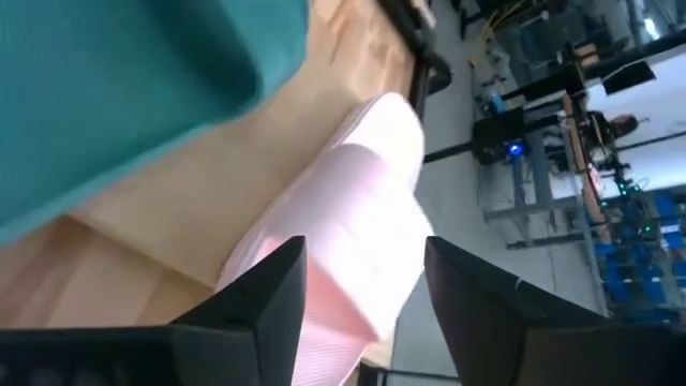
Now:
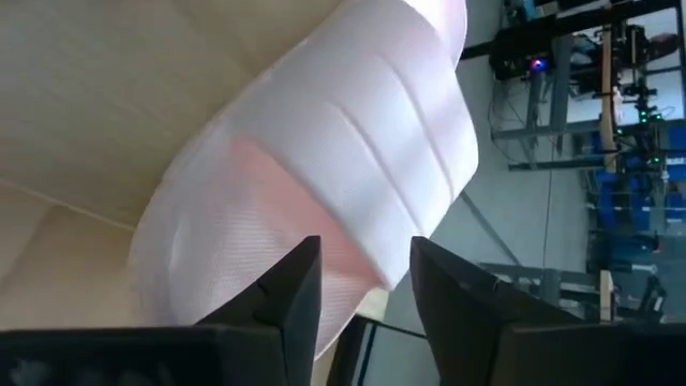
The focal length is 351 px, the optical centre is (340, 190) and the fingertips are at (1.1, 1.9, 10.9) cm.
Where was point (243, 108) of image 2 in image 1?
[275, 219]
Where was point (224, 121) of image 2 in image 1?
[264, 227]
